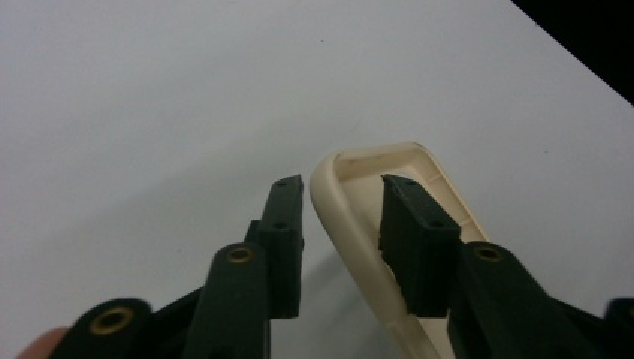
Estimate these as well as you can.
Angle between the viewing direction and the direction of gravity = 25 deg
